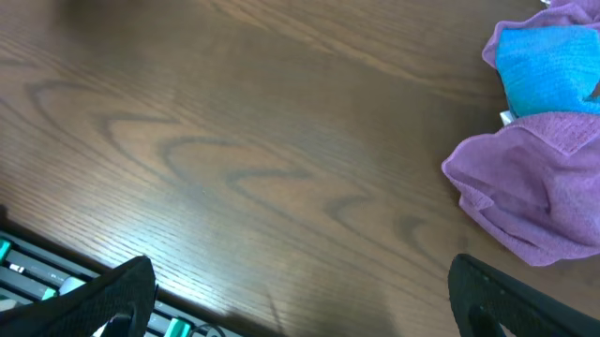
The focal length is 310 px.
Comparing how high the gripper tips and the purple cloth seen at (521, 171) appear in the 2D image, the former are lower.
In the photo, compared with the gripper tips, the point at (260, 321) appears lower.
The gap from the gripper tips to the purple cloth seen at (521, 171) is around 16 inches.
